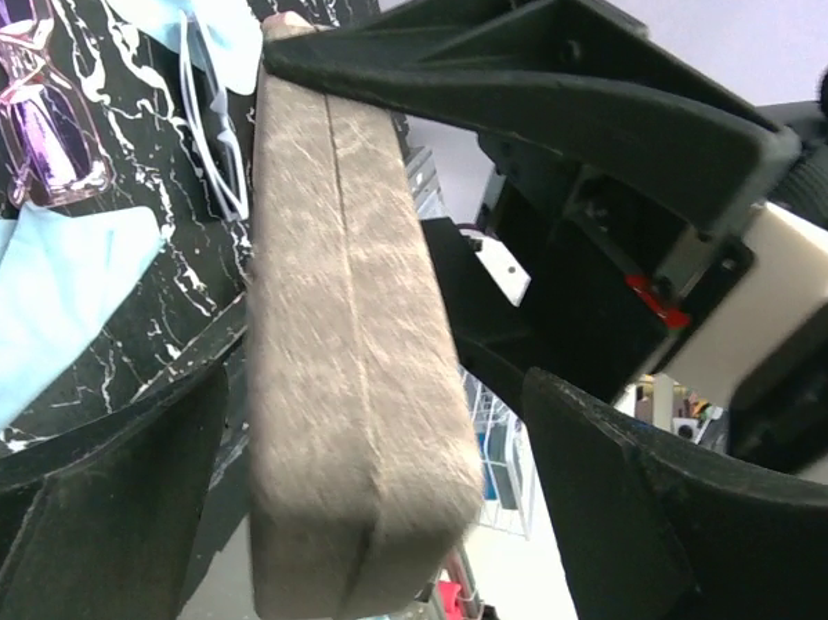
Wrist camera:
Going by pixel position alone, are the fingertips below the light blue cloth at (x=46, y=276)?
yes
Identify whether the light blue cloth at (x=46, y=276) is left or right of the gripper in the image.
left
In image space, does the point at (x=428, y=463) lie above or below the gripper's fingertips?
below
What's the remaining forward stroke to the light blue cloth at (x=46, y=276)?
12.7 centimetres
